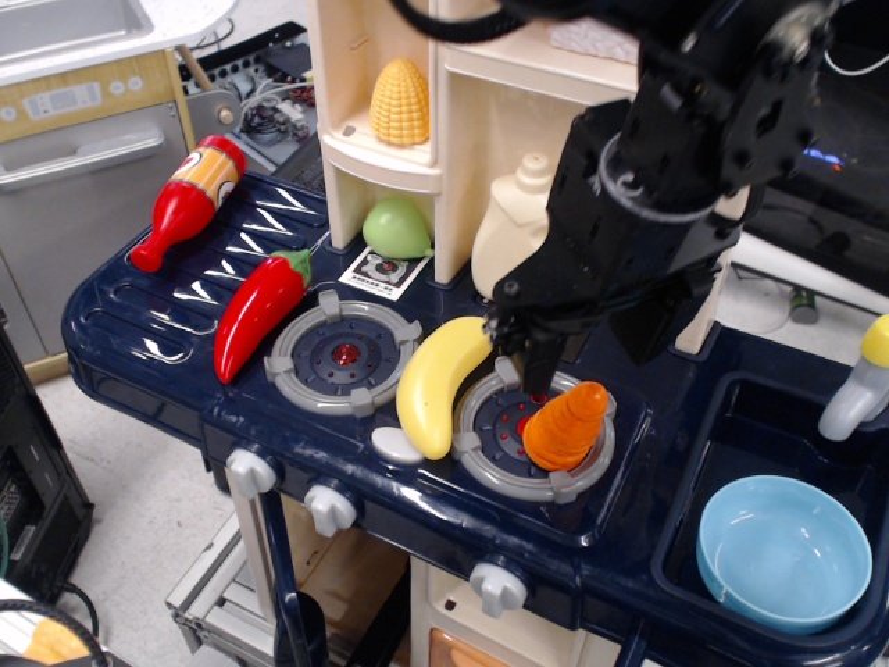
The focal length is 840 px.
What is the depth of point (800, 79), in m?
0.22
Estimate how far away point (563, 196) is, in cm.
30.7
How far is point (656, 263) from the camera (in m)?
0.30
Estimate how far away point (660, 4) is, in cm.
18.5
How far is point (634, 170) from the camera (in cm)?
26.6
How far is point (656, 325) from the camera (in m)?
0.35
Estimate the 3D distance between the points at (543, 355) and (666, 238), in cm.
6.2
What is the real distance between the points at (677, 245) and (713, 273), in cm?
4.3
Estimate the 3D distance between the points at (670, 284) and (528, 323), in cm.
6.5
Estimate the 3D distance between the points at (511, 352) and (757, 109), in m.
0.15
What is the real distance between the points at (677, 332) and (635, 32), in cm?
18.3
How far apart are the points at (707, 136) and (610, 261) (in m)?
0.06
